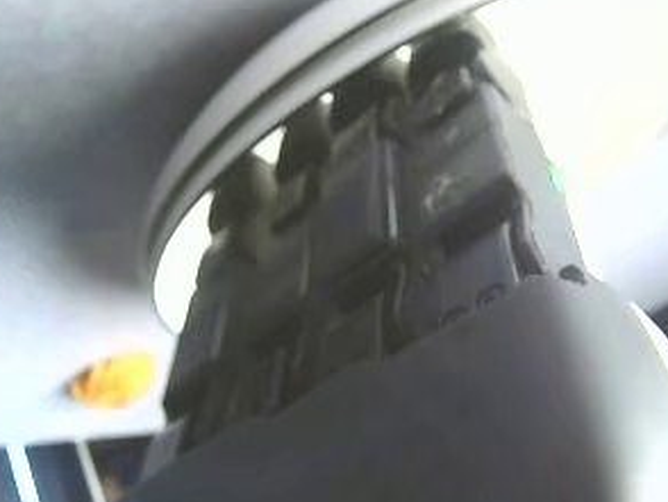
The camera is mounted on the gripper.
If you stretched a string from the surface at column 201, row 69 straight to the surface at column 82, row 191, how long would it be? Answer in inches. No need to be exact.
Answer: Close to 2 inches.
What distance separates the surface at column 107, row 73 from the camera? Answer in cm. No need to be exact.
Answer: The depth is 19 centimeters.
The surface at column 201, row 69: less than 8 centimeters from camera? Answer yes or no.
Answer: No.
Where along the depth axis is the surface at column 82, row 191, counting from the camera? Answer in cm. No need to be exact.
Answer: Roughly 22 centimeters.
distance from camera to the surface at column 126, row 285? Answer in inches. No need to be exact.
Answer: The depth is 11 inches.
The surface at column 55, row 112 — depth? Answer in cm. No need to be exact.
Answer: The surface at column 55, row 112 sits about 19 centimeters away.
